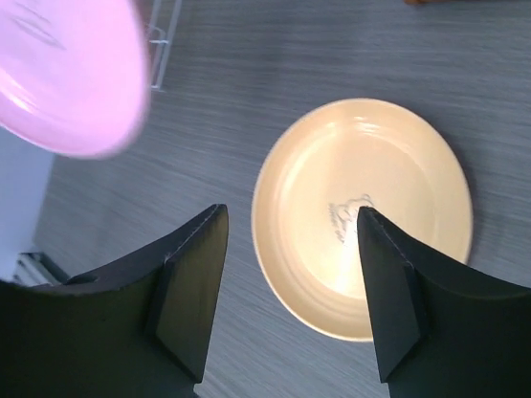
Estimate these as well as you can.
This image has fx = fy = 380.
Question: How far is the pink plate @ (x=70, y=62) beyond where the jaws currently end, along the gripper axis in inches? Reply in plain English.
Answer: 4.8 in in the pointing direction.

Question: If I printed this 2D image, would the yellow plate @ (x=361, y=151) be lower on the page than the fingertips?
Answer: Nope.

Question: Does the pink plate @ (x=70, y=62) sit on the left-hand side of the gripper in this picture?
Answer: yep

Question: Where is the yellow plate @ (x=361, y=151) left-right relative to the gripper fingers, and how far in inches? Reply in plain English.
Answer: Around 2.2 in to the right.

